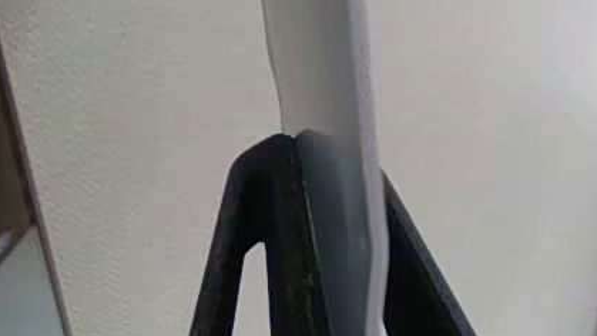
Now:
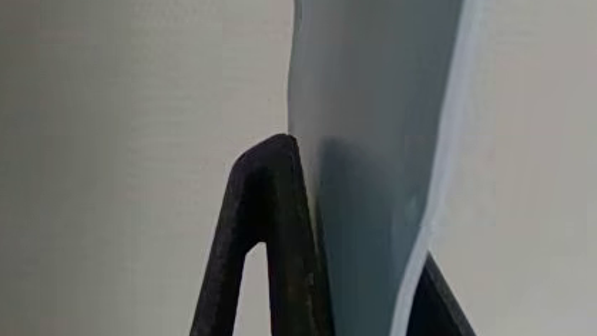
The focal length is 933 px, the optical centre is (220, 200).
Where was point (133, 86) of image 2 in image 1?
[81, 9]
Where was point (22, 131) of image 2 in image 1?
[7, 57]
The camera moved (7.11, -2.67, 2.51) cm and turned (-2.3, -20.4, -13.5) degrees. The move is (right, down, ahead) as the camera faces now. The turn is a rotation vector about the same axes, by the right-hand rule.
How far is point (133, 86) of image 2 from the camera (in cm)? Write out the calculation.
In image 1: (81, 9)
Lens distortion: small
Without the rotation = (81, 9) rotated by (2.3, 20.4, 13.5) degrees = (469, -23)
Disparity in x = 469 - 133 = 336 px
Pixels from centre = 469 - 220 = 249 px
Depth = (focal length * move right - pixels from centre * move ahead) / disparity = (933 * 7.11 - 249 * 2.51) / 336 = (6633.63 - 624.99) / 336 = 6008.64 / 336 = 17.9 cm
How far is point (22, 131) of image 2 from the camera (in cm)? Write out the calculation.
In image 1: (7, 57)
Lens distortion: small
Without the rotation = (7, 57) rotated by (2.3, 20.4, 13.5) degrees = (384, 14)
Disparity in x = 384 - 22 = 362 px
Pixels from centre = 384 - 220 = 164 px
Depth = (focal length * move right - pixels from centre * move ahead) / disparity = (933 * 7.11 - 164 * 2.51) / 362 = (6633.63 - 411.64) / 362 = 6221.99 / 362 = 17.2 cm
